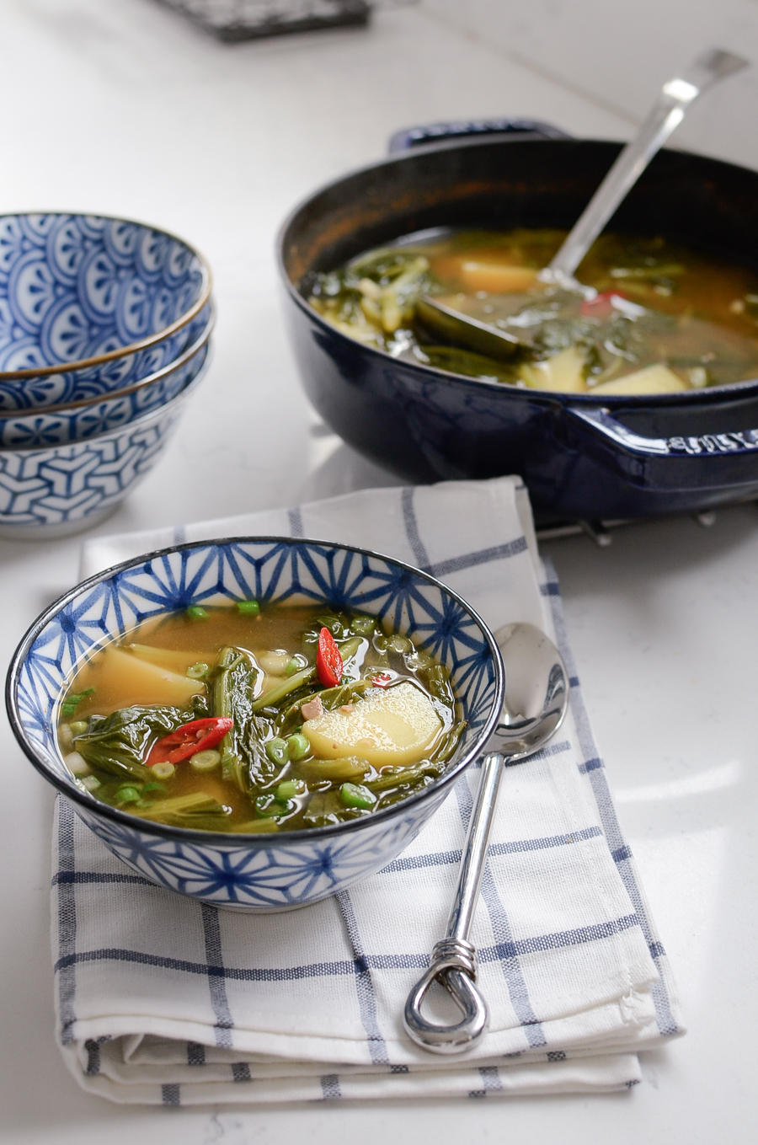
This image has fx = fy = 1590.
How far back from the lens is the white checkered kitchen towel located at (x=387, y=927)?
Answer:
469 mm
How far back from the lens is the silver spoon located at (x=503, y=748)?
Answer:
521 mm
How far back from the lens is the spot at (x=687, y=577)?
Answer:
623 mm
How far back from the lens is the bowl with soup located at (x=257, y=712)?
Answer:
479 mm
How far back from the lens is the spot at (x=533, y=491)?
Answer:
585 mm
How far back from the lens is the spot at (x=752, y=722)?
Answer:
556 mm
